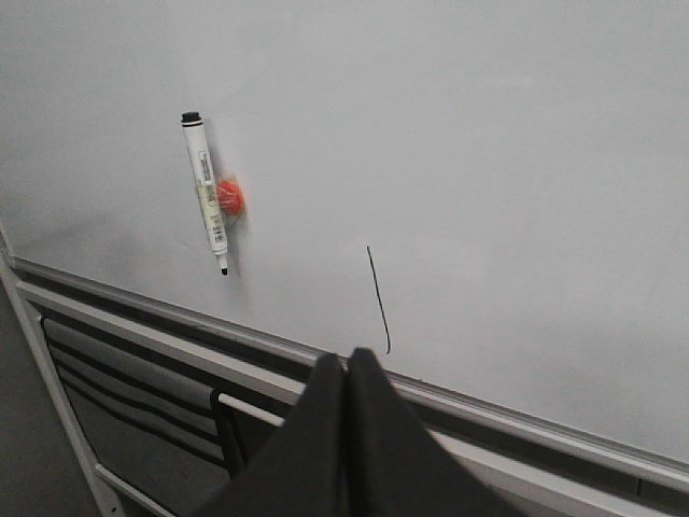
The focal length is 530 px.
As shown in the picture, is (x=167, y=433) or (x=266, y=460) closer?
(x=266, y=460)

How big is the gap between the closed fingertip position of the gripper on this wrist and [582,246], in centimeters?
21.5

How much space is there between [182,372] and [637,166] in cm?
53.7

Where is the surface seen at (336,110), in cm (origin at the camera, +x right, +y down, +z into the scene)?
(-0.8, -8.9, 34.3)

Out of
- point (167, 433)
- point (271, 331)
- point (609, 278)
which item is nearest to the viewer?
point (609, 278)

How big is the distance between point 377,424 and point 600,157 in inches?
9.14

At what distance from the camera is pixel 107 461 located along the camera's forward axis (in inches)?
35.63

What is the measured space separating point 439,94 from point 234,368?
1.181ft

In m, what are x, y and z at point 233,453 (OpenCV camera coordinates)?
(-0.139, 0.248, 0.637)

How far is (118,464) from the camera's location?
34.26 inches

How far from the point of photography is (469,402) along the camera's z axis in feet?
1.236

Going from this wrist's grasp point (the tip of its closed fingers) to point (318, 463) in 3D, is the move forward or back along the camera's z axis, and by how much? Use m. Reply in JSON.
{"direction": "back", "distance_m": 0.045}

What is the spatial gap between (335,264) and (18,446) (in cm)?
86.5

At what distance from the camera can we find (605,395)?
316mm

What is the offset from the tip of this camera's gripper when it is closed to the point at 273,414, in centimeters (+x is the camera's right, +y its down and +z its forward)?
(-7.9, 14.2, 43.3)

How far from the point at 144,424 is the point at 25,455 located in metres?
0.407

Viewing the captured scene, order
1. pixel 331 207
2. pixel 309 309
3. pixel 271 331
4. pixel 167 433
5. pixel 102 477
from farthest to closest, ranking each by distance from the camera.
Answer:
pixel 102 477 → pixel 167 433 → pixel 271 331 → pixel 309 309 → pixel 331 207

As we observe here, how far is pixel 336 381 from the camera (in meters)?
0.096

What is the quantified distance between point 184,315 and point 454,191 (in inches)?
13.73

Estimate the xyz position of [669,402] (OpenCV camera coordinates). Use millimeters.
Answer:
(178, 86, 296)

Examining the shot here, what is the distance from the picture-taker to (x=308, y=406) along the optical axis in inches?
3.46

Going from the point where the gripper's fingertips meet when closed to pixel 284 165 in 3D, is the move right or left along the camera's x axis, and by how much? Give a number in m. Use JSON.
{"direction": "left", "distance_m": 0.048}

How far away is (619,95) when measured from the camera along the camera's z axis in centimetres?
25.1

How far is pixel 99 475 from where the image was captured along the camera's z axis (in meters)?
0.967

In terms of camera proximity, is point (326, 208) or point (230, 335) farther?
point (230, 335)

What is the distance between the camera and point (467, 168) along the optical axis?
1.009 feet

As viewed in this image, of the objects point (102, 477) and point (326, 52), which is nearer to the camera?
point (326, 52)
